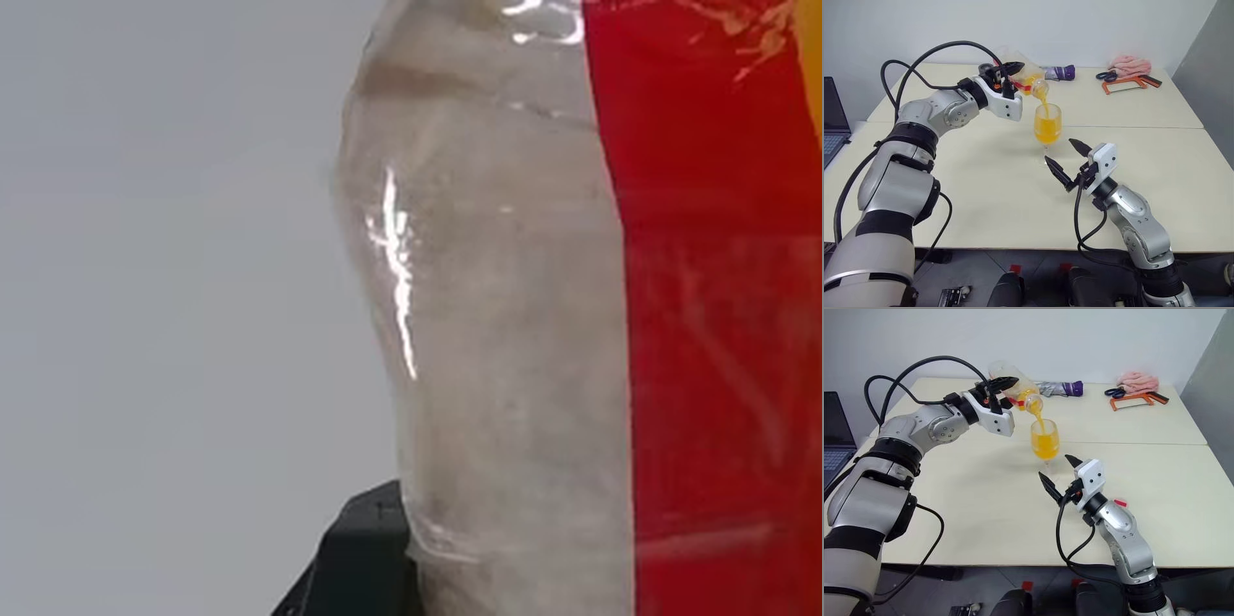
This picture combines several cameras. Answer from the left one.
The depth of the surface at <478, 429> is 66 millimetres.
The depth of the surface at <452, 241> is 63 millimetres.
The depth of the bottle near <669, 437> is 62 millimetres.
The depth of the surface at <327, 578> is 74 millimetres.
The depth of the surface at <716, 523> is 63 millimetres.
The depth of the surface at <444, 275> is 63 millimetres.
